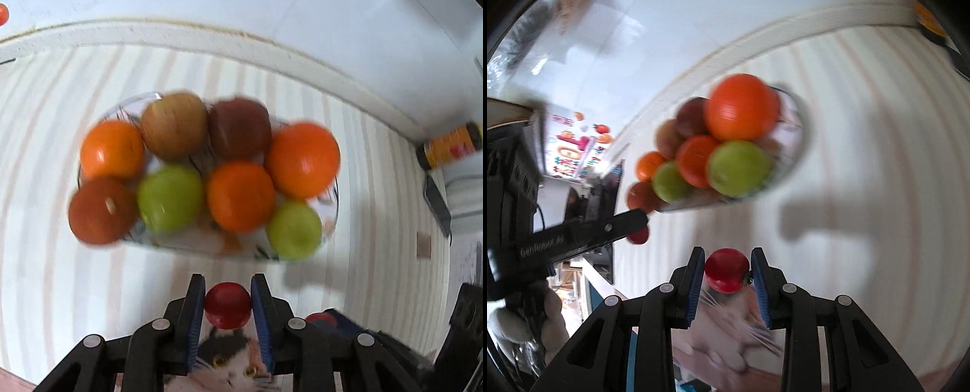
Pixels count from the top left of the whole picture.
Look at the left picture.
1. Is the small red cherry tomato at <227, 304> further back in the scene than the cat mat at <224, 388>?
No.
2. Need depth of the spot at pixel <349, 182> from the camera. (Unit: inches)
Looks like 12.1 inches.
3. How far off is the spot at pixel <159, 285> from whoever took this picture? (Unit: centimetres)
20.2 centimetres from the camera.
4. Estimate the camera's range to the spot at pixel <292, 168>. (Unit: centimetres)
Its depth is about 20.0 centimetres.
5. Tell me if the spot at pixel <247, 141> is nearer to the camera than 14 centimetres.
No.
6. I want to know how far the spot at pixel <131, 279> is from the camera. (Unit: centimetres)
19.5 centimetres.
